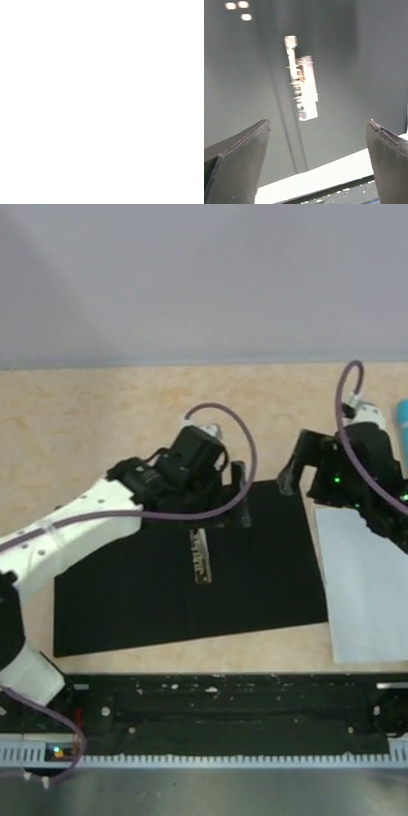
depth of the clip near (303,85)	29 cm
the clip near (303,85) to pixel (378,186) straight line	20 cm
pixel (307,131) depth from viewpoint	32 cm
depth to pixel (381,148)	11 cm
viewer distance to pixel (296,106)	30 cm
lens-to-pixel (378,60) distance	32 cm
distance camera to pixel (209,68)	25 cm
true distance pixel (378,60) to pixel (209,68)	26 cm
